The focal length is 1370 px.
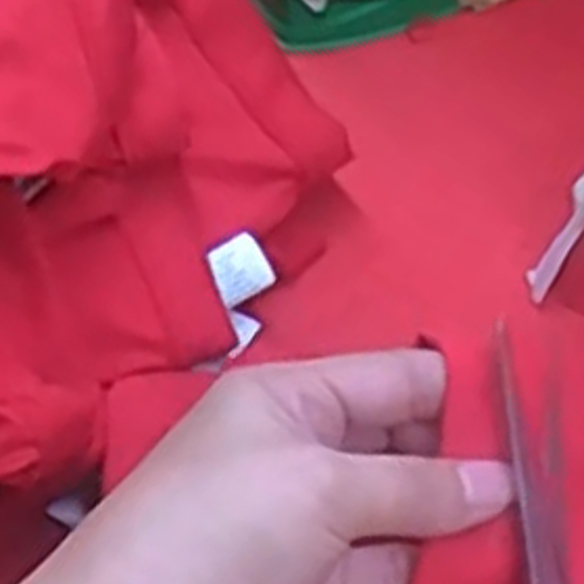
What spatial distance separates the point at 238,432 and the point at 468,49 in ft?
1.201

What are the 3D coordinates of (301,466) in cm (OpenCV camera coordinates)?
(0.2, 3.9, 30.8)

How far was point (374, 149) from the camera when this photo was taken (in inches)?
23.92

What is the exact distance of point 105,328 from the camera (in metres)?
0.475

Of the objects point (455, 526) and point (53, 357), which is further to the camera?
point (53, 357)

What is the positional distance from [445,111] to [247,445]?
0.340 m

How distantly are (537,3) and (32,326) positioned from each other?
1.063ft

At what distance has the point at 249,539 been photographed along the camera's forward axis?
0.971 feet

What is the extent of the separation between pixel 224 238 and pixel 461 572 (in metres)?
0.209

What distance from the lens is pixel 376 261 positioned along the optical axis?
56.7 cm

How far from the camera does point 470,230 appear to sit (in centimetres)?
59.0

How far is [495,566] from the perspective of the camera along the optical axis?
1.115 ft

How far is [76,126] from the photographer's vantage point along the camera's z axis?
1.461 feet

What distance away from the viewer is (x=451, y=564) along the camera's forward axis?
341 mm

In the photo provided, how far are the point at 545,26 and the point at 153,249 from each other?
254 mm

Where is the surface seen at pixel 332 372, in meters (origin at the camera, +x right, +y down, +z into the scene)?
(0.010, 0.020, 0.342)

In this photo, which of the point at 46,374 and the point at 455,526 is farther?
the point at 46,374

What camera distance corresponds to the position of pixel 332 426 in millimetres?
343

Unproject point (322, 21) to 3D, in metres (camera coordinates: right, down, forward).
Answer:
(0.014, -0.119, 0.623)

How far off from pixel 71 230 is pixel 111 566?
0.670ft
